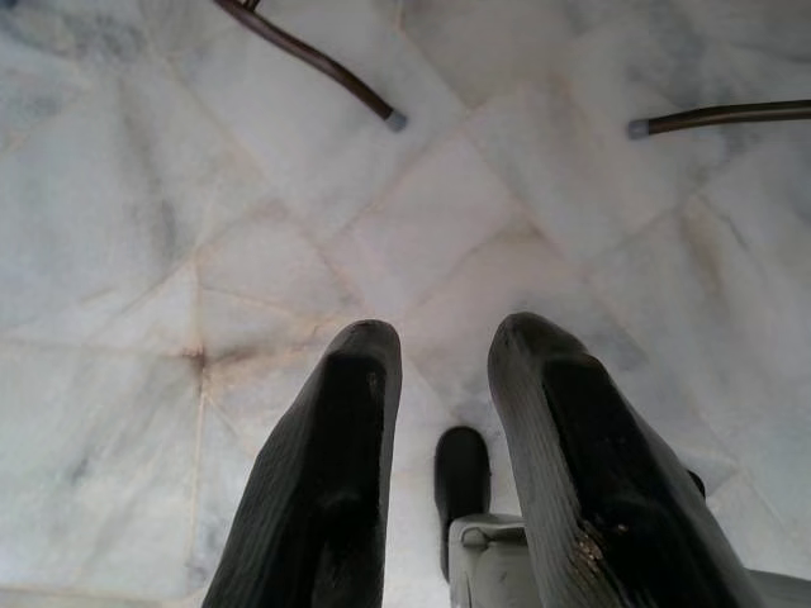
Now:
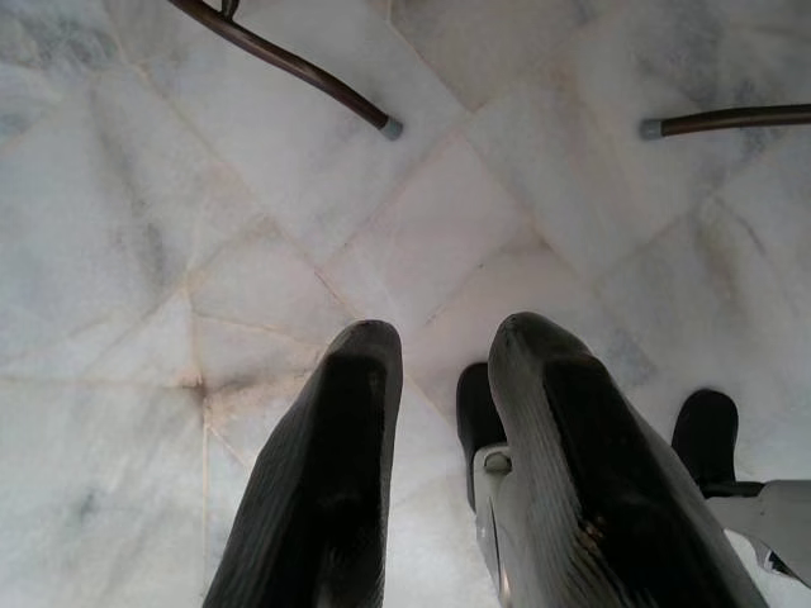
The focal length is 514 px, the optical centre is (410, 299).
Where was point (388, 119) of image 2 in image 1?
[393, 111]
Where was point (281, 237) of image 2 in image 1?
[288, 217]
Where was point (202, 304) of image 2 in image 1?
[207, 278]
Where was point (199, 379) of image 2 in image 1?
[200, 349]
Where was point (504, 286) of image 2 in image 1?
[498, 270]
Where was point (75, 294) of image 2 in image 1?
[88, 264]
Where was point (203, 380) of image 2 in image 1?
[203, 350]
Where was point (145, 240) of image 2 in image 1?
[158, 215]
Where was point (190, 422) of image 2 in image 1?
[188, 390]
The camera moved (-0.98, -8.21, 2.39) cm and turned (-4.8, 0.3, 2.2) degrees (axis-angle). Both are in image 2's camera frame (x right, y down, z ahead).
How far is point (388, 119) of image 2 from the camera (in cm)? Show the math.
In image 1: (393, 111)
Lens distortion: small
Corrected for the turn = (393, 111) rotated by (4.8, -0.3, -2.2) degrees = (381, 61)
Shift in y = 61 - 119 = -58 px
Pixels from centre = 61 - 299 = -238 px
Depth = (focal length · move down - pixels from centre · move ahead) / shift = (514 · (-8.21) - (-238) · 2.39) / (-58) = (-4219.94 - (-568.82)) / (-58) = -3651.12 / (-58) = 63.0 cm
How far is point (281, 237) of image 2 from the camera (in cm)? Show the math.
In image 1: (288, 217)
Lens distortion: small
Corrected for the turn = (288, 217) rotated by (4.8, -0.3, -2.2) degrees = (279, 177)
Shift in y = 177 - 237 = -60 px
Pixels from centre = 177 - 299 = -122 px
Depth = (focal length · move down - pixels from centre · move ahead) / shift = (514 · (-8.21) - (-122) · 2.39) / (-60) = (-4219.94 - (-291.58)) / (-60) = -3928.36 / (-60) = 65.5 cm
